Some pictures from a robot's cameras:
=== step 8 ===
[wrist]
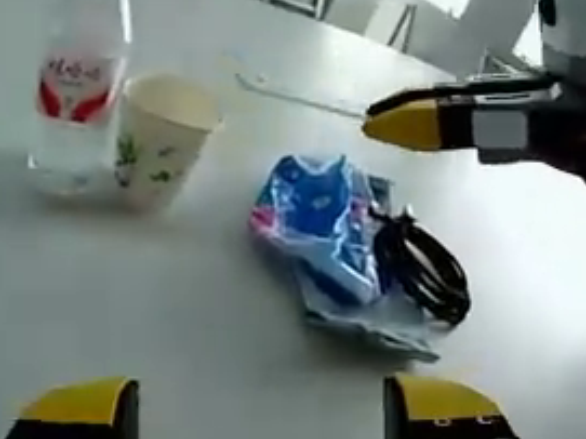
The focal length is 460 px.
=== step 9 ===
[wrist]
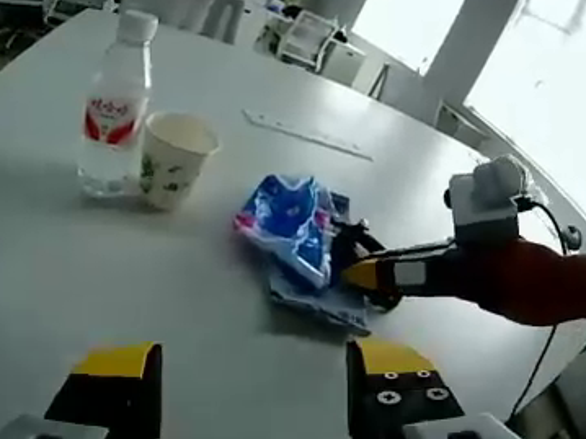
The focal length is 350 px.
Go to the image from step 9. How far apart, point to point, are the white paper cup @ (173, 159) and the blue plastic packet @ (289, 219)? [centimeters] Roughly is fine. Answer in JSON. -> {"answer_cm": 14}
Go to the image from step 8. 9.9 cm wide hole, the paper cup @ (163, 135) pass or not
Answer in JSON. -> {"answer": true}
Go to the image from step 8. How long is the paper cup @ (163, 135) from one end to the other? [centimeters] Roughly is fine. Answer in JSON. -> {"answer_cm": 9}
